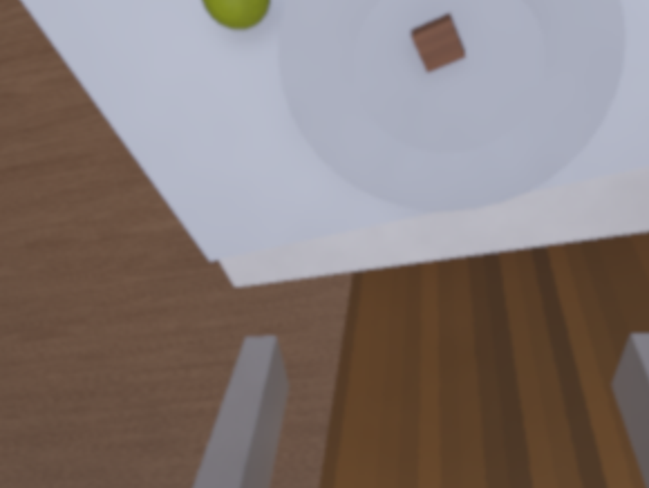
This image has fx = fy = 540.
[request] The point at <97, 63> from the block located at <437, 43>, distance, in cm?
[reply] roughly 25.0 centimeters
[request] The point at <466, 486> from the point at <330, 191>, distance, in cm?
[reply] roughly 42.9 centimeters
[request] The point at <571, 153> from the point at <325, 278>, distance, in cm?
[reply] roughly 140.2 centimeters
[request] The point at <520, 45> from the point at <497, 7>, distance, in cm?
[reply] roughly 3.1 centimeters
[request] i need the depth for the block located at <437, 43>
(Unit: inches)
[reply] roughly 13.5 inches
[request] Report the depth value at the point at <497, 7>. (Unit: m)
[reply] roughly 0.334 meters
